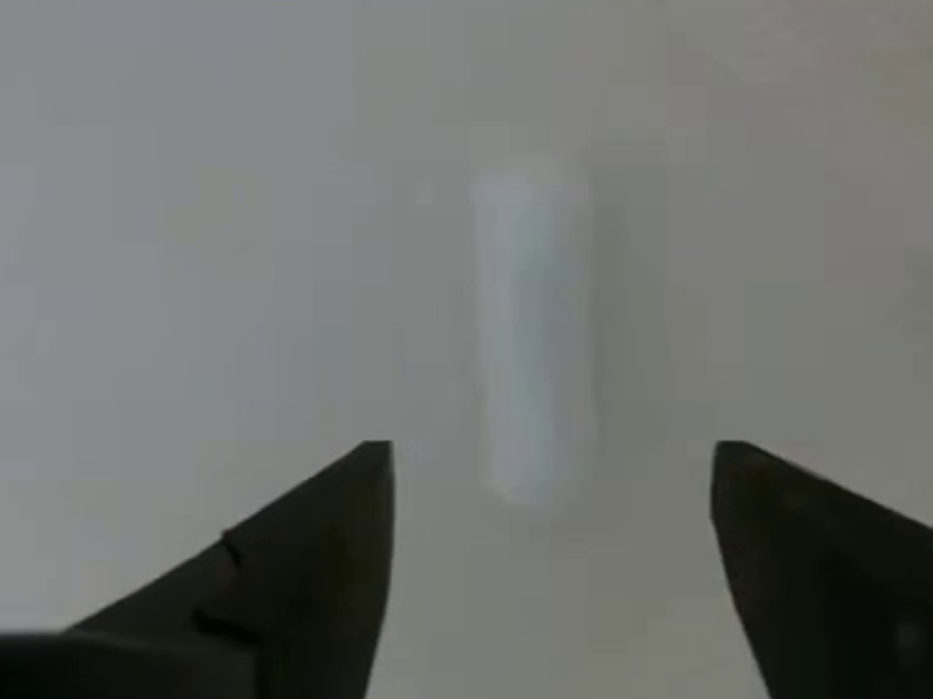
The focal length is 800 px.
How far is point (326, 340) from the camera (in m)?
0.203
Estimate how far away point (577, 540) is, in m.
0.206
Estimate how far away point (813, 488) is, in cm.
8.7
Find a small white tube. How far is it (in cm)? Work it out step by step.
Location: (540, 333)
Edge pixels: (529, 158), (542, 507)
Size in pixels = √((542 - 529)² + (507 - 158)²) = 349 px
Physical size ≈ 8.9 cm
Distance from the camera = focal length × physical size / size in pixels = 800 × 8.9 / 349 = 20.4 cm
